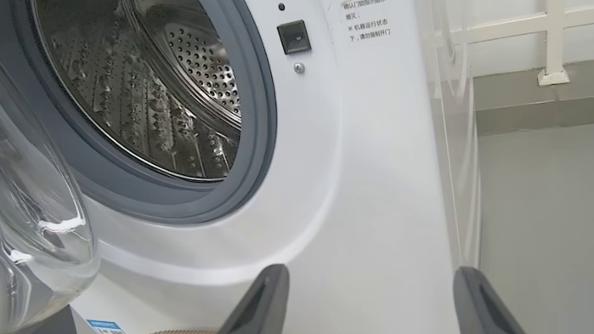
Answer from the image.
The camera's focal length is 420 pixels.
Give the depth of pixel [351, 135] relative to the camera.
32 centimeters
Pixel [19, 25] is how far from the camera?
47 centimeters
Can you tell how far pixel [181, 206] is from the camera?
47 centimeters
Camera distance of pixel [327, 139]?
35 centimeters
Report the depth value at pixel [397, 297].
40 centimeters
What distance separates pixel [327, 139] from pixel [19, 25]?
34 centimeters
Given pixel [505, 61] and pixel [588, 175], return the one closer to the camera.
pixel [588, 175]
